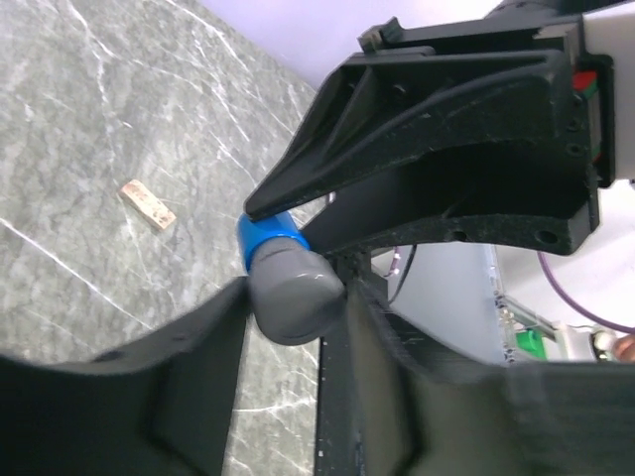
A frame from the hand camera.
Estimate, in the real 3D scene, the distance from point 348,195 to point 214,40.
roughly 0.473 meters
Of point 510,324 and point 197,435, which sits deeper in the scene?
point 510,324
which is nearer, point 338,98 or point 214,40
point 338,98
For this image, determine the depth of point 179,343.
roughly 0.083 meters
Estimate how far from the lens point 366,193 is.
roughly 0.176 meters
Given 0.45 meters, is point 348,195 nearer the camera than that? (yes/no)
yes
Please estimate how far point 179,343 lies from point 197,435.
roughly 0.021 meters
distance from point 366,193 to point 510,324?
roughly 0.819 meters
